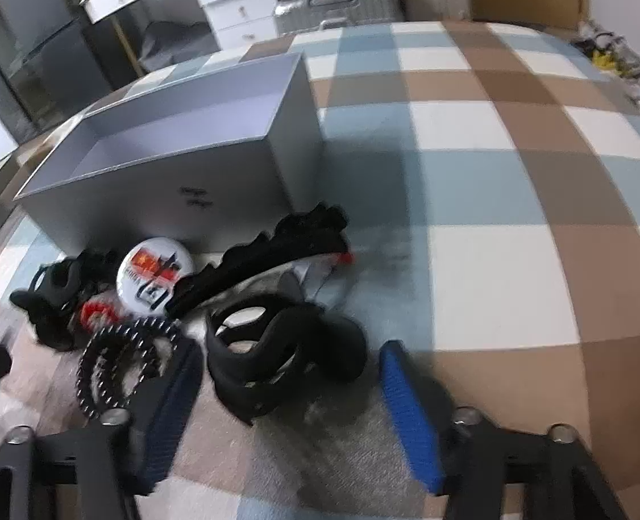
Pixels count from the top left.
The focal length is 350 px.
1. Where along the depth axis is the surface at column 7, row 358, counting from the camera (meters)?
It's about 0.113m away.
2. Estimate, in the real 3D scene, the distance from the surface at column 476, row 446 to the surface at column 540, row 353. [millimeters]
~70mm
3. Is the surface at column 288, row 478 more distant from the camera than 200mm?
No.
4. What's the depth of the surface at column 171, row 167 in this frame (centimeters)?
The surface at column 171, row 167 sits about 13.2cm away.
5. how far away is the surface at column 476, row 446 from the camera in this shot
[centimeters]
Close to 6.5cm.
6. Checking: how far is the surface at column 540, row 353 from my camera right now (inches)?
Around 4.5in.
